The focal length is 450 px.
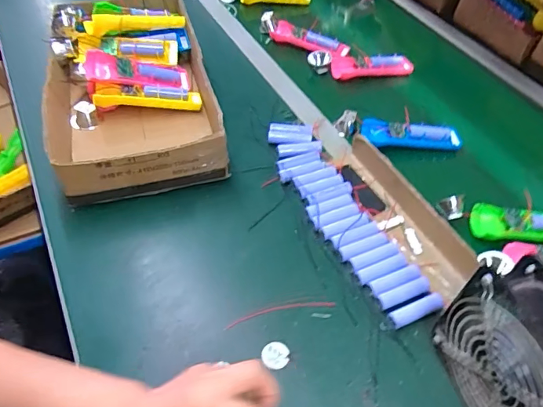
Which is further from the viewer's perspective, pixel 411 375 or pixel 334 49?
pixel 334 49

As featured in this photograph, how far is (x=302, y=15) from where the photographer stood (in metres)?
1.07

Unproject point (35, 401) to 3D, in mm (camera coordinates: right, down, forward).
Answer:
(-181, 152, 353)

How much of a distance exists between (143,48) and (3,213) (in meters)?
0.36

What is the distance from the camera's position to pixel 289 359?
0.47 m

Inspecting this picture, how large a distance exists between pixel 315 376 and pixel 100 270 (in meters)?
0.27

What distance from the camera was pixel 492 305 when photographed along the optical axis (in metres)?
0.38

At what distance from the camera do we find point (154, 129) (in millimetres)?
714

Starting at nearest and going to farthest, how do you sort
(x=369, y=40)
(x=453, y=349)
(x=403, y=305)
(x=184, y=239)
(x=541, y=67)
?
1. (x=453, y=349)
2. (x=403, y=305)
3. (x=184, y=239)
4. (x=541, y=67)
5. (x=369, y=40)

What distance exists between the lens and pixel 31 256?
1.12m

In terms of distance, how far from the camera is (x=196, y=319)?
0.49m

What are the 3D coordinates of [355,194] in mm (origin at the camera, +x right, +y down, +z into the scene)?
(115, -13, 607)

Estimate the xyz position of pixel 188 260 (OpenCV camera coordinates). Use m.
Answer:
(-0.099, 0.068, 0.542)

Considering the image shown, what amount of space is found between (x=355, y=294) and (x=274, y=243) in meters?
0.12

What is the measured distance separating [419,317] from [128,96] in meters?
0.51

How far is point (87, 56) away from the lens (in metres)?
0.70

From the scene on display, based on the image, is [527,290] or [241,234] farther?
[241,234]

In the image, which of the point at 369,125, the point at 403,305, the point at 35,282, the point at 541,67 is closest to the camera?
the point at 403,305

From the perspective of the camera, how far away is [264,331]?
1.603 feet

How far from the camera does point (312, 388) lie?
452mm

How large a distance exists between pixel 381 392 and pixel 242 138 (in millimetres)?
398

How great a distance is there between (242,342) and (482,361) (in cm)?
23.5

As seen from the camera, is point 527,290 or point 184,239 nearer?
point 527,290
